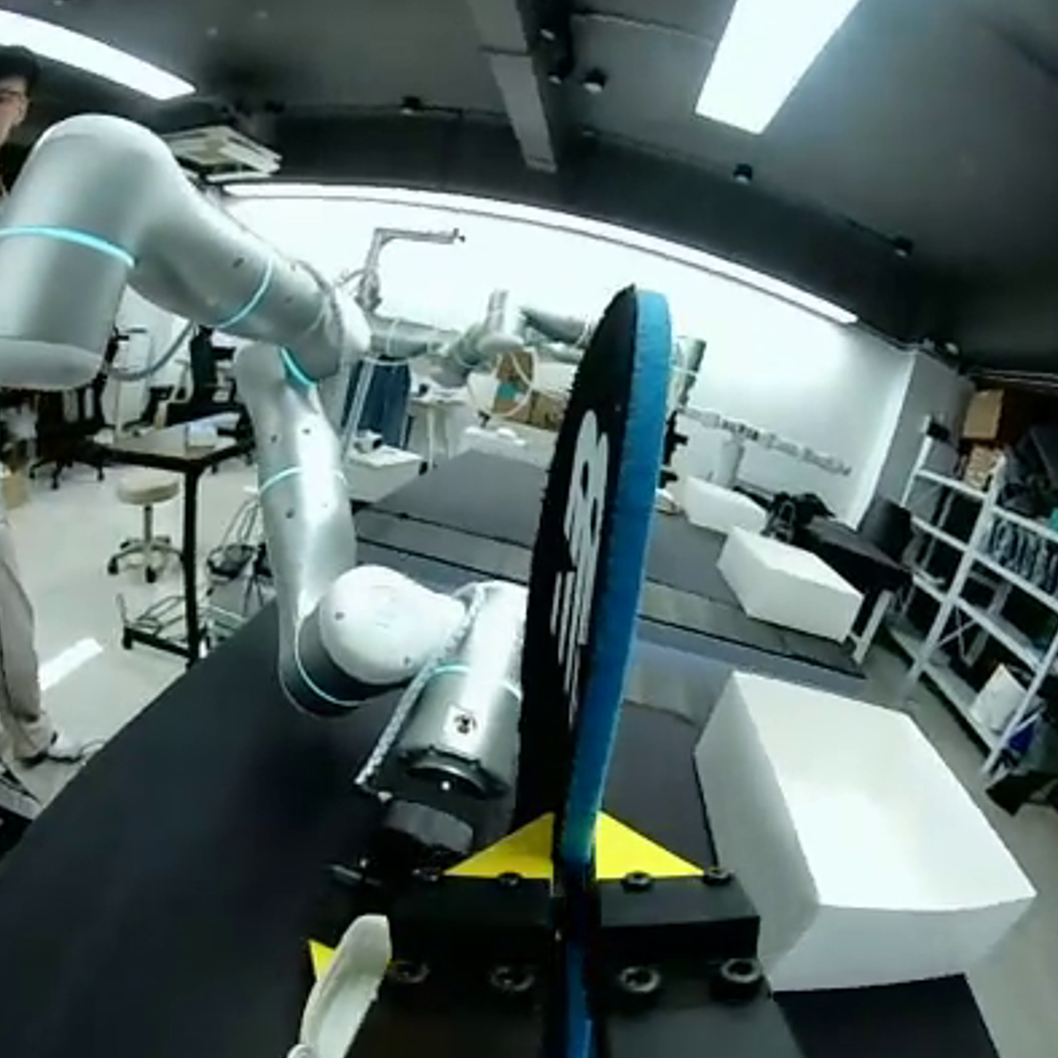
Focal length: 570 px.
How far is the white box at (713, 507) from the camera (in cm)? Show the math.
Physical span ~ 38.4 cm
Endpoints: (681, 495), (764, 526)
Apparent span = sqrt((764 - 681)**2 + (526 - 495)**2) = 89 px
Distance = focal length * physical span / apparent span = 570 * 38.4 / 89 = 245.9 cm
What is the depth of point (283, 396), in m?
0.534
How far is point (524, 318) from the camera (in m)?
1.249
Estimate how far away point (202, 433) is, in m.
1.540
